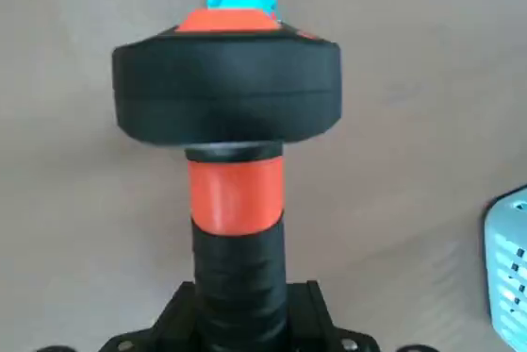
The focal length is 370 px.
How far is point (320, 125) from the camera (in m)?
0.084
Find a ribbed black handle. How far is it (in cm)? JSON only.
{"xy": [239, 270], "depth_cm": 9.8}
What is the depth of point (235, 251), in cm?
9.7
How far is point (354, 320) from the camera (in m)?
0.351
